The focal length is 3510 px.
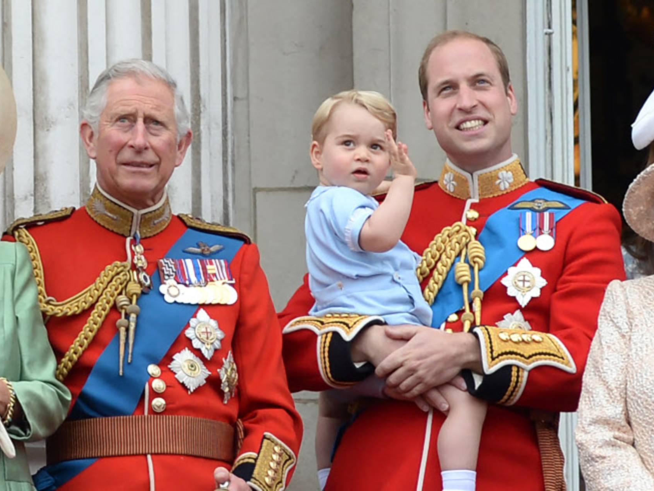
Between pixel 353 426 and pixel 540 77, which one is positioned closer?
pixel 353 426

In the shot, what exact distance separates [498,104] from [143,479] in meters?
1.57

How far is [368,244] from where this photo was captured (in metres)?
8.77

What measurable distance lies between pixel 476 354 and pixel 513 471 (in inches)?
13.7

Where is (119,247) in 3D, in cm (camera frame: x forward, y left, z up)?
(899, 53, -1)

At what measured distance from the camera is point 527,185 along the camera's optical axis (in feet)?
30.7

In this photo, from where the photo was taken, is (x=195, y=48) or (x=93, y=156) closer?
(x=93, y=156)

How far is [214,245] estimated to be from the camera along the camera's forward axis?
9.15 meters

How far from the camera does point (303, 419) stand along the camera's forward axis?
12360 millimetres

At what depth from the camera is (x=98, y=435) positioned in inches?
331

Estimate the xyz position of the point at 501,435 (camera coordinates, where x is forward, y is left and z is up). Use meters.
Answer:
(8.69, -0.43, -0.47)

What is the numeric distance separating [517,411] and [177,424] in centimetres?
89

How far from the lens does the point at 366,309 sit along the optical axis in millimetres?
8859

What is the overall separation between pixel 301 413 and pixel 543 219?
3448mm

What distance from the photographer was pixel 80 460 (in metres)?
8.40

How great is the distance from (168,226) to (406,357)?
95 centimetres

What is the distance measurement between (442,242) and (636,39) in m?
5.56

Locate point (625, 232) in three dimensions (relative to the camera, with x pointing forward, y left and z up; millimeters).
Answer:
(13646, -1160, 50)

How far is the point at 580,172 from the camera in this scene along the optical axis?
1277 cm

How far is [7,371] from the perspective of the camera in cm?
803

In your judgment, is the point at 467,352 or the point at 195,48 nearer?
the point at 467,352
